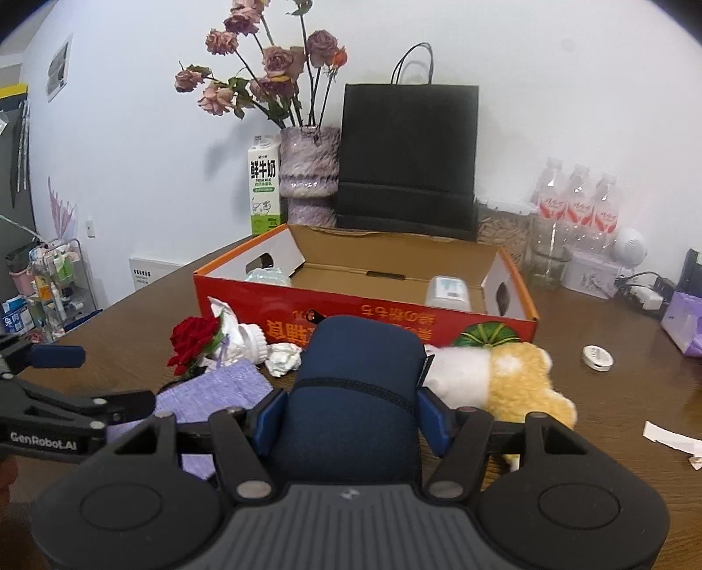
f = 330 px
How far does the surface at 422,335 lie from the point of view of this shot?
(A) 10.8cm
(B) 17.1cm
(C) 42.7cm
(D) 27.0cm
D
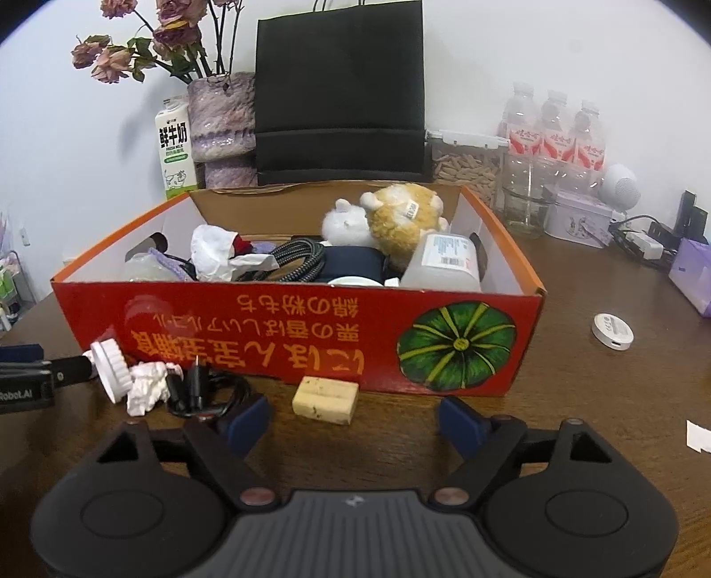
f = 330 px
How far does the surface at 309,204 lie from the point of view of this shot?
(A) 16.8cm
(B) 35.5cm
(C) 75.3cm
B
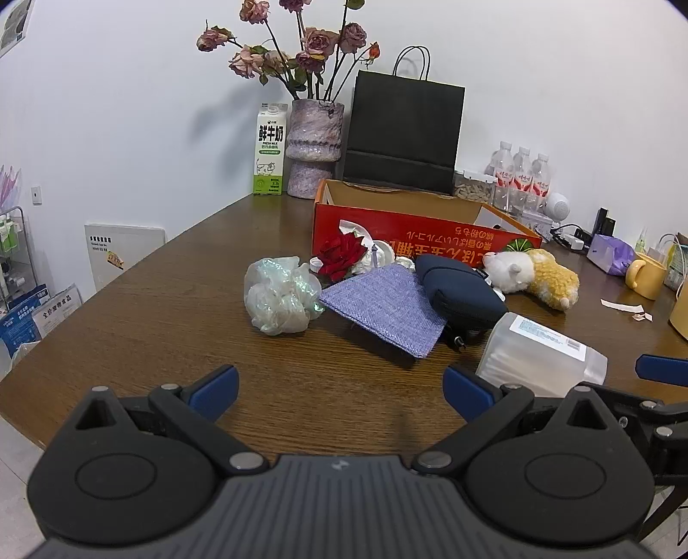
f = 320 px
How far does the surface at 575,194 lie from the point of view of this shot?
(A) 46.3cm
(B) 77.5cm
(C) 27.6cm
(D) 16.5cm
B
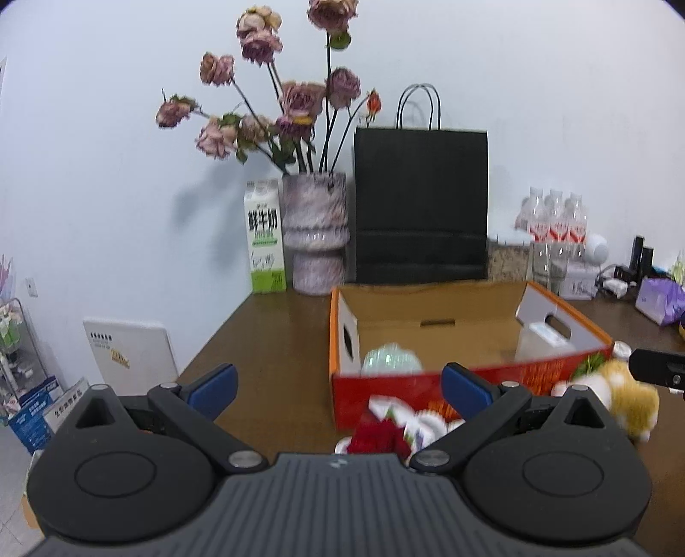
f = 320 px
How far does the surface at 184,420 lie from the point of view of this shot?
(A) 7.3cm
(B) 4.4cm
A
